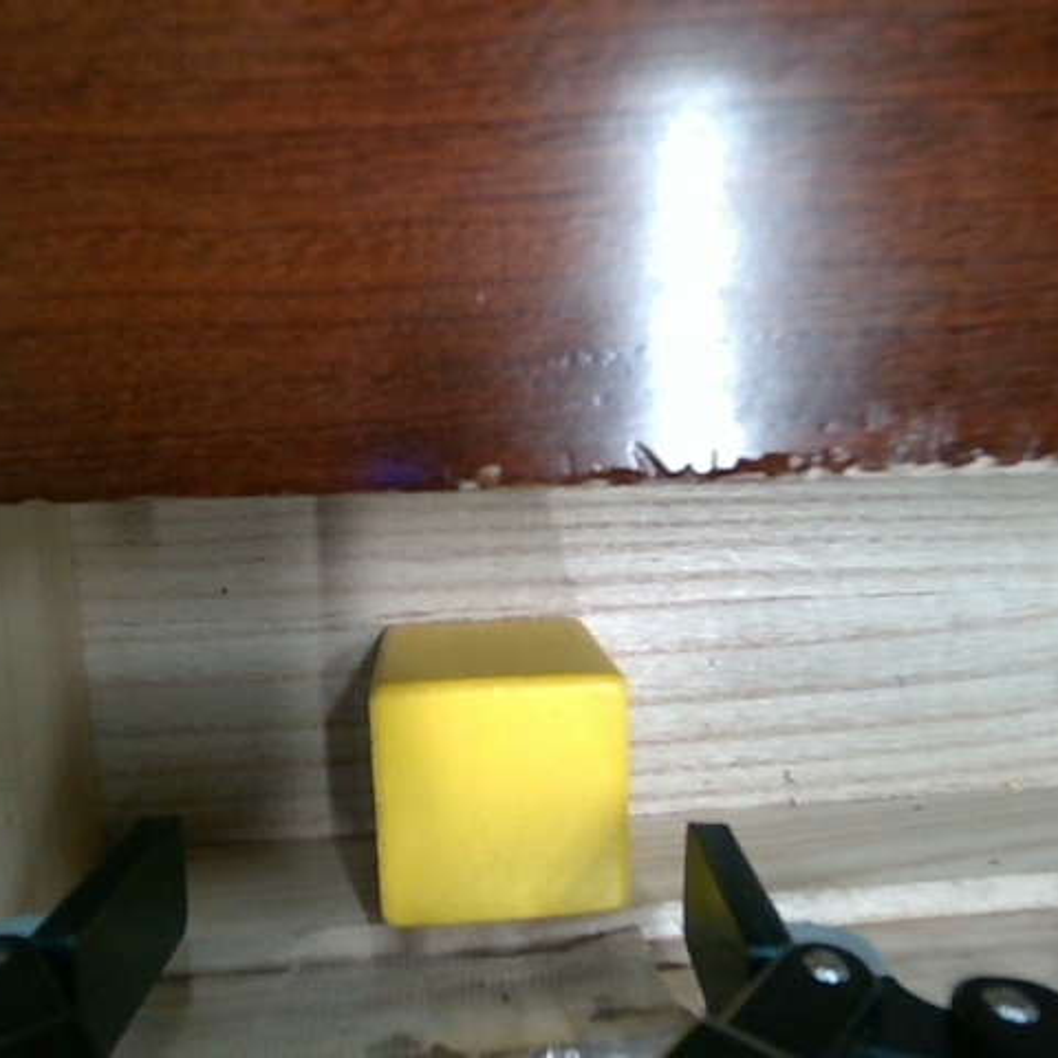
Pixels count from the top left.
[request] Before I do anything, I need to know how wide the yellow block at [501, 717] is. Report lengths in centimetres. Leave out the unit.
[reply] 4.8
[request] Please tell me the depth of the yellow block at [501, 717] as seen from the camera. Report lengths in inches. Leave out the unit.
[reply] 6.3
